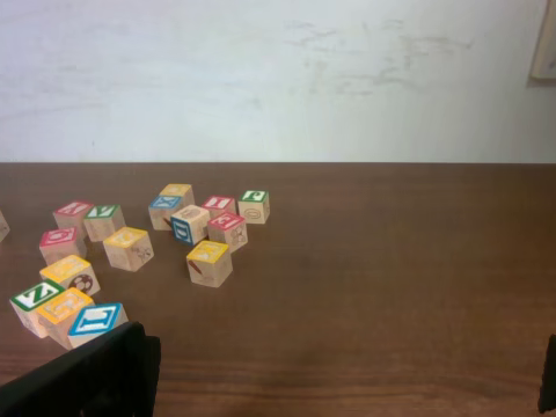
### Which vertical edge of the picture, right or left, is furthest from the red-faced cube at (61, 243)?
right

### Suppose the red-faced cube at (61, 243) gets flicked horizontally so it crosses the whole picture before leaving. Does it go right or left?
right

